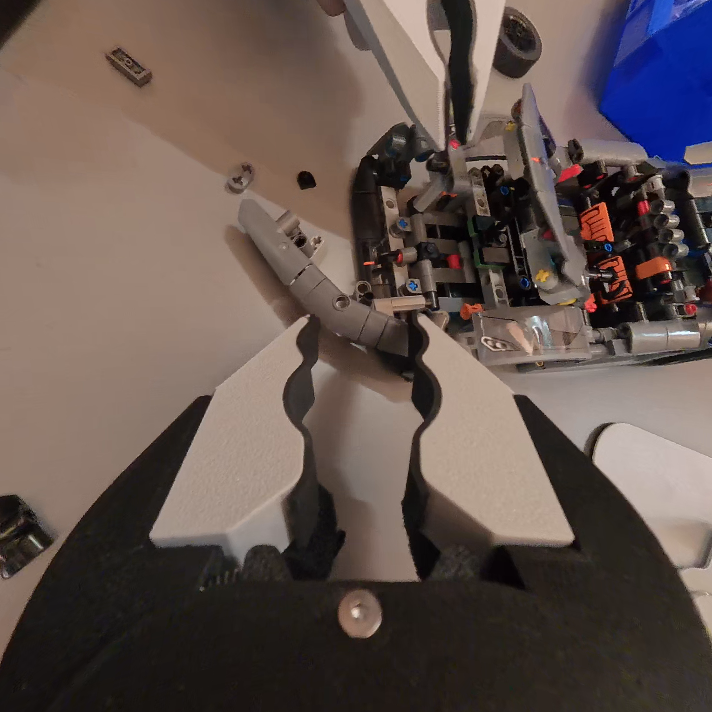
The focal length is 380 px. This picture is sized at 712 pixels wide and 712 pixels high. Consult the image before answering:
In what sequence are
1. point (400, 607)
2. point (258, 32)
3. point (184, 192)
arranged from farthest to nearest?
point (258, 32) > point (184, 192) > point (400, 607)

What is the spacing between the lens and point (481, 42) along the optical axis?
0.433 feet

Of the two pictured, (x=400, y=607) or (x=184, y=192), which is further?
(x=184, y=192)

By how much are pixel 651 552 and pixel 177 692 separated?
0.07 metres

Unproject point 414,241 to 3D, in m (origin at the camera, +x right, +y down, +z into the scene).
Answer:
(0.028, -0.055, 0.179)

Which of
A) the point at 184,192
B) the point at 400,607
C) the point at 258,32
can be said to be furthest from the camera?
the point at 258,32

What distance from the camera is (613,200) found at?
198mm

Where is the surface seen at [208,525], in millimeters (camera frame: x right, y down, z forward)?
(-25, 29, 65)

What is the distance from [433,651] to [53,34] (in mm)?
243

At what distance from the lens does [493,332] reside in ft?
0.52

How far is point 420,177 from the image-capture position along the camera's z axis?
0.685 ft

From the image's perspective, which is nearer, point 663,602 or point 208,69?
point 663,602

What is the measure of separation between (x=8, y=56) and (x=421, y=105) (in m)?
0.16

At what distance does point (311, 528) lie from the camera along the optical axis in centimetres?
7.9

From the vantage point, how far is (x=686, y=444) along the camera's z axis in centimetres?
24.6

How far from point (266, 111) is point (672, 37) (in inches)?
10.38

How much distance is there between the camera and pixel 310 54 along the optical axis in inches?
7.96

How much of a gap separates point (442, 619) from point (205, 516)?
0.04 m

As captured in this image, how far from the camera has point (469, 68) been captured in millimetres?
134

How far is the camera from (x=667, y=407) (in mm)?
247

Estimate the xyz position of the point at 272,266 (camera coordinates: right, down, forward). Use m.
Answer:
(-0.035, -0.038, 0.160)

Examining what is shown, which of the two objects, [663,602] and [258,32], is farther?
[258,32]

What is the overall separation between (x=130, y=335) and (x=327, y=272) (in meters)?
0.09
